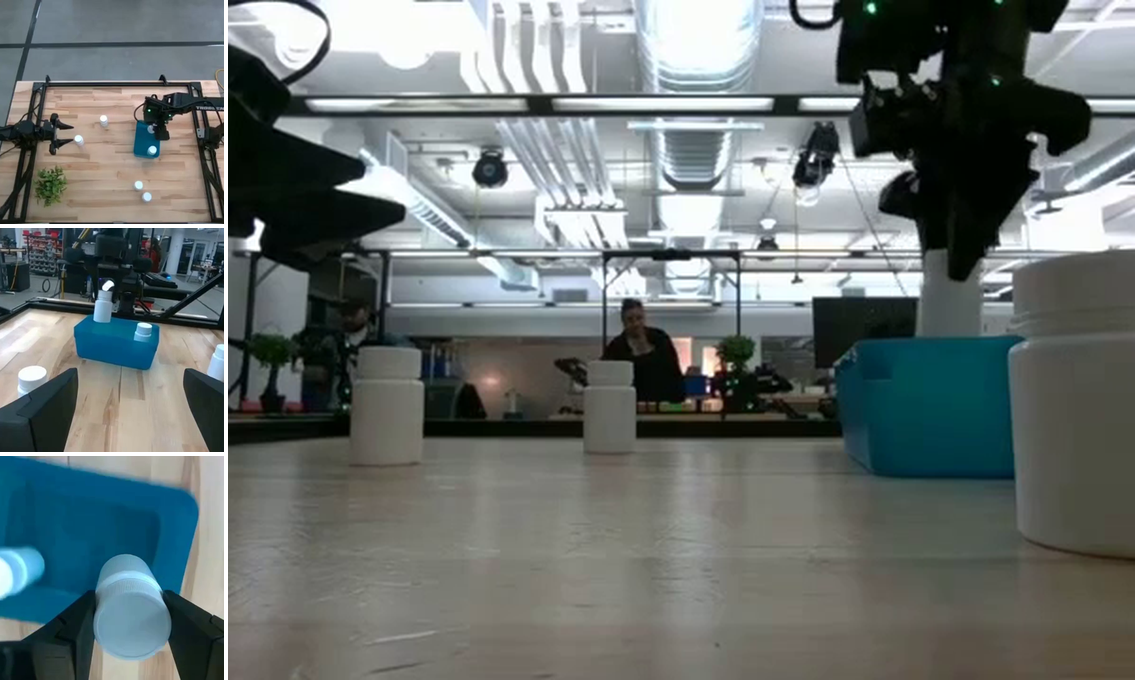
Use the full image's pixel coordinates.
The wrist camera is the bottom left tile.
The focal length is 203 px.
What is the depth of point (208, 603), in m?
0.240
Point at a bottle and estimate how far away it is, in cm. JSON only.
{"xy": [132, 607], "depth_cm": 8.6}
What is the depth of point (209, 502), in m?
0.222
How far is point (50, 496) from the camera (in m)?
0.213
